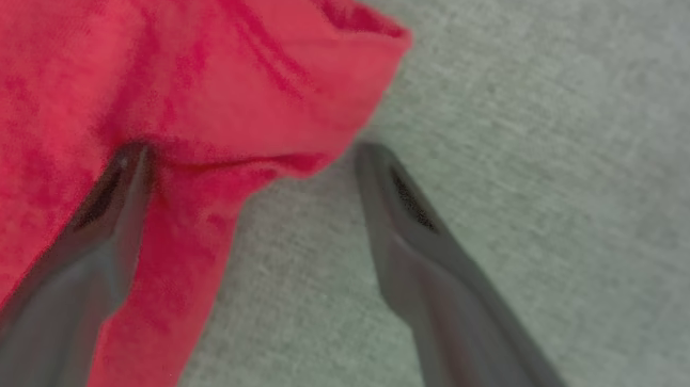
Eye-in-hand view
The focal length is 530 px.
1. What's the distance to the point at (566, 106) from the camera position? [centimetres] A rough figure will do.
10 cm
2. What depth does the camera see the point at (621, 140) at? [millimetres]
102 mm
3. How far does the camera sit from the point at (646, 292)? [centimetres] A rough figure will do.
12 cm
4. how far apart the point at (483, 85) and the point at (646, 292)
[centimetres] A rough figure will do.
6 cm
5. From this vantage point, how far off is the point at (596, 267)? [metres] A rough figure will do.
0.11 m
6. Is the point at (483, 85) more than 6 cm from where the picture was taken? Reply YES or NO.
YES
